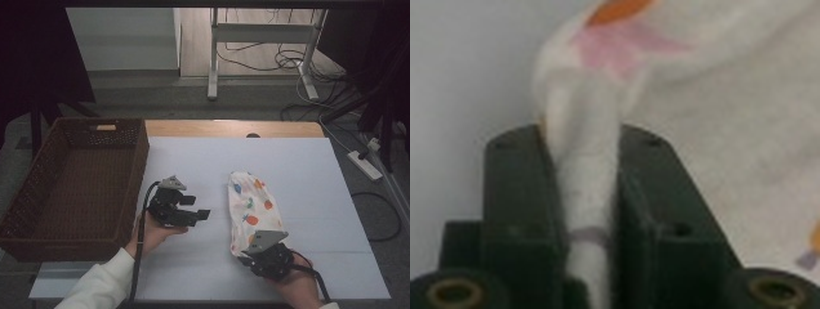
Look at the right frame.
Prompt: Range to the surface at x=548, y=288 in cm? Format: JSON
Response: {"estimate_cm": 7.7}

Prompt: Depth estimate for the surface at x=792, y=148, please. (Unit: cm) Format: JSON
Response: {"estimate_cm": 12.2}

Prompt: Work out how far the surface at x=776, y=176 is from the camera's viewpoint. (Unit: cm) Format: JSON
Response: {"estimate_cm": 11.8}

